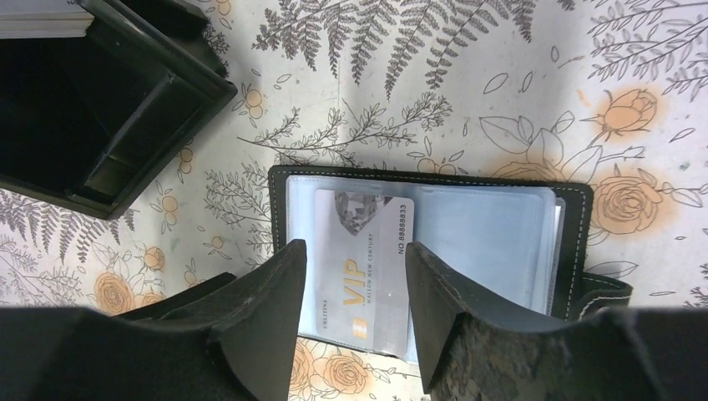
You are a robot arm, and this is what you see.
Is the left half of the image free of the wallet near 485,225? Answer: Yes
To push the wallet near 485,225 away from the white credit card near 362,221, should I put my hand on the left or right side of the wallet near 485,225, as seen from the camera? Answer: Left
